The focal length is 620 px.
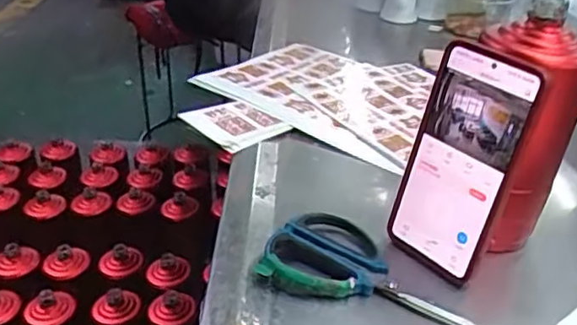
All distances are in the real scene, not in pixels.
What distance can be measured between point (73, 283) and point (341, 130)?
654 mm

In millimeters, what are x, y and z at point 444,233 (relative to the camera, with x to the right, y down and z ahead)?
(119, 54, 472)

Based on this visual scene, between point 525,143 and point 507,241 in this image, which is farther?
point 507,241

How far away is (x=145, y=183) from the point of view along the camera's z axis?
4.358ft

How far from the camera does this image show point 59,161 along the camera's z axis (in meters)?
1.414

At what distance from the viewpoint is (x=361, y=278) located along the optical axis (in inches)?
18.02

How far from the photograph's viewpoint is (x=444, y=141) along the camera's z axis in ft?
1.526

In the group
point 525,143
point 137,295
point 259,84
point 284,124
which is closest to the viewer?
point 525,143

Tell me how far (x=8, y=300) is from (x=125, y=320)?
19.5 cm

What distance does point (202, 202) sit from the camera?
127.8cm

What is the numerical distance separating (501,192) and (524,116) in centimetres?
5.5

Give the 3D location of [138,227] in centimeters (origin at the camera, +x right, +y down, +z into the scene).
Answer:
(-29.7, 12.9, 124.2)

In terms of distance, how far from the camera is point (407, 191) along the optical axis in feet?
1.630

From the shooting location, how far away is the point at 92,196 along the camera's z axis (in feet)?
4.230

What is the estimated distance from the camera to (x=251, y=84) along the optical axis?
2.404ft

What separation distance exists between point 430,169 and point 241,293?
0.172 m

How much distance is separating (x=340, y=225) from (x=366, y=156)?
5.73 inches

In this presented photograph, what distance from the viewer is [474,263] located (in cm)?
46.3

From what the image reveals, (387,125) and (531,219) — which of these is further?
(387,125)

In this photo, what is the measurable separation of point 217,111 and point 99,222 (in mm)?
689

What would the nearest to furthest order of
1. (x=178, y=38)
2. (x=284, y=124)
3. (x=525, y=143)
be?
(x=525, y=143)
(x=284, y=124)
(x=178, y=38)

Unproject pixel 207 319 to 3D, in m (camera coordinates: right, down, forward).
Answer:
(-0.054, 0.104, 0.415)
